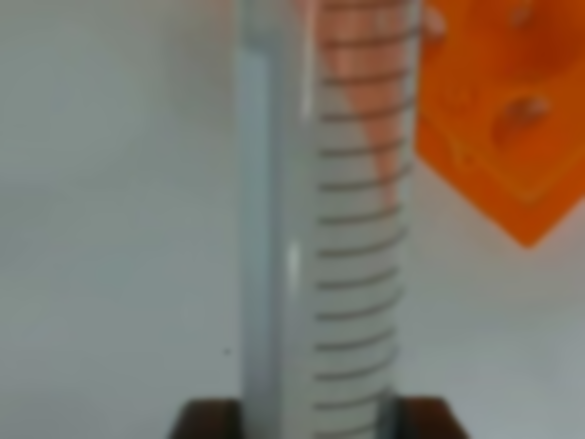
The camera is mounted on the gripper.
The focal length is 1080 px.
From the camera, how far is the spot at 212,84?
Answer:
About 12.8 inches.
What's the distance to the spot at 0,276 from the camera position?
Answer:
About 12.6 inches.
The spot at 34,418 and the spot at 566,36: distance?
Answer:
About 7.0 inches.
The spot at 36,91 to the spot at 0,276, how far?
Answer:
About 2.3 inches.
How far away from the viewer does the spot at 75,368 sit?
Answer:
About 12.1 inches.
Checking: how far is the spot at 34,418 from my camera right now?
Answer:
About 12.1 inches.
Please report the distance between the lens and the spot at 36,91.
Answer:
About 13.1 inches.
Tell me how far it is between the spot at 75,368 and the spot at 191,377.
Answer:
About 1.3 inches.
